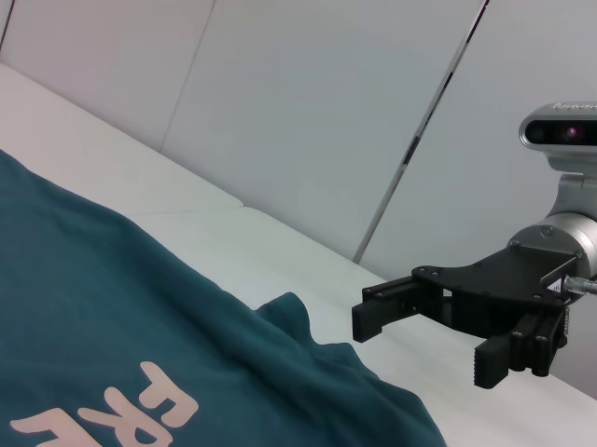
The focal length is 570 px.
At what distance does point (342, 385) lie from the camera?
0.42 metres

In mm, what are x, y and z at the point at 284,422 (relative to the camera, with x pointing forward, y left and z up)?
(373, 5, -127)

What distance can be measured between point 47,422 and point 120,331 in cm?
10.8

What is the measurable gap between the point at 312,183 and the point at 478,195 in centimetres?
24.0

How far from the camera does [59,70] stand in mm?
1014

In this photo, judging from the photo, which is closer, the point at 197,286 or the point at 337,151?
the point at 197,286

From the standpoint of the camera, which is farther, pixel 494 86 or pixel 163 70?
pixel 163 70

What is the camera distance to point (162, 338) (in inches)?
16.08

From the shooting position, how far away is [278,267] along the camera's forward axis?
26.24 inches

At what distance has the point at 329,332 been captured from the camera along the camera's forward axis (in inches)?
21.69

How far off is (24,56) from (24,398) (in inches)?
35.65

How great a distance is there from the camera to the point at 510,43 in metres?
0.75

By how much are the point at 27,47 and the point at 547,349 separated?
103.4 centimetres

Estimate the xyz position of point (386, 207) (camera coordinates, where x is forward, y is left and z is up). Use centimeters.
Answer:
(83.0, -13.8, 3.0)

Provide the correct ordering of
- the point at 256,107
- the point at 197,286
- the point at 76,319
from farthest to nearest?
the point at 256,107, the point at 197,286, the point at 76,319

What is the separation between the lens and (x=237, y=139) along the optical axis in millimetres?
905

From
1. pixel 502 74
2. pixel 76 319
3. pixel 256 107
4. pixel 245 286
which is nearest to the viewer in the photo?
pixel 76 319

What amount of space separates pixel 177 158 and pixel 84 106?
0.675ft

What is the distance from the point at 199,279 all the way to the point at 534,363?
26.0 cm

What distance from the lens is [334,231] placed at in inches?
33.81

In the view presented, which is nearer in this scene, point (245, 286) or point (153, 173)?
point (245, 286)

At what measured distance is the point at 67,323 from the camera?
0.38 m

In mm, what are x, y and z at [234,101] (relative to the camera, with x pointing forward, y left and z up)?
(899, 91, 199)
